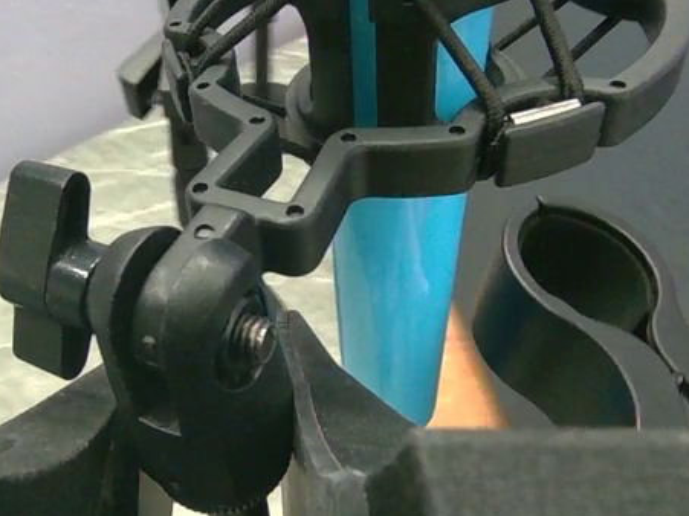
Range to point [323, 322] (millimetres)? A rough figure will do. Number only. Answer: 476
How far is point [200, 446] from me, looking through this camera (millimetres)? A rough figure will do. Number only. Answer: 86
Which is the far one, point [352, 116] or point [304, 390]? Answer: point [352, 116]
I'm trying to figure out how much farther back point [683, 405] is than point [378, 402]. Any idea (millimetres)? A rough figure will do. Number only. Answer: 72
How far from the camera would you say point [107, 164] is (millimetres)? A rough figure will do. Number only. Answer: 588
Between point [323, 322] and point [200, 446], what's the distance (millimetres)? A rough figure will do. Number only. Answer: 391
